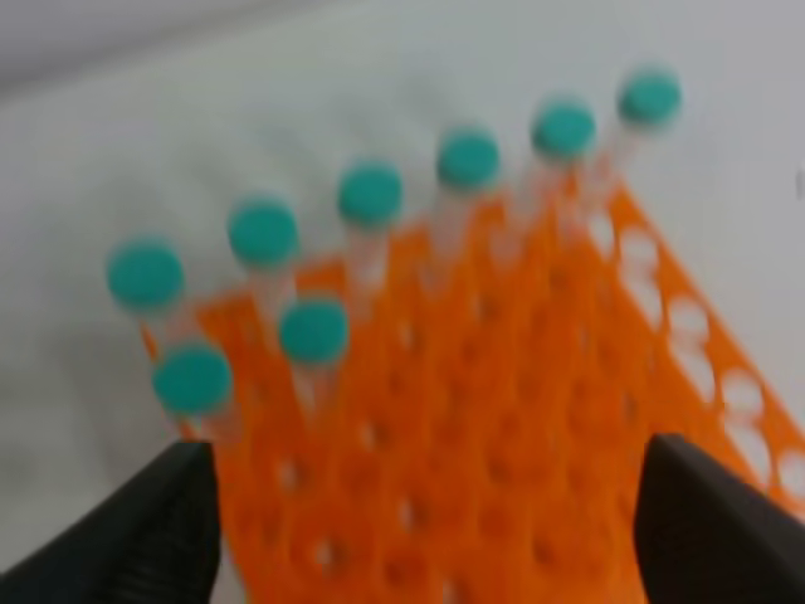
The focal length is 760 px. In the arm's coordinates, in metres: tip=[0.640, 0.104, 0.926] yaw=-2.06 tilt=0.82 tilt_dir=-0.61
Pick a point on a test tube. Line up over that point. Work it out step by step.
Test tube: at (315, 327)
Where the gripper would land: (356, 577)
Gap right in the image ≈ -0.019 m
Gap up in the image ≈ 0.074 m
Image right, in the arm's axes = (cos(yaw), sin(yaw)) = (cos(-2.06), sin(-2.06)) = (-0.470, -0.883)
Image up, in the arm's axes = (-sin(yaw), cos(yaw)) = (0.883, -0.470)
Move = gap right · image right + gap up · image up = -0.019 · (-0.470, -0.883) + 0.074 · (0.883, -0.470) = (0.074, -0.018) m
Goal = tip + move = (0.640, 0.104) + (0.074, -0.018) = (0.714, 0.086) m
Length of the move = √(0.074² + (-0.018)²) = 0.076 m
Lined up before the move (within 0.02 m)? 0.076 ≥ 0.02, so no
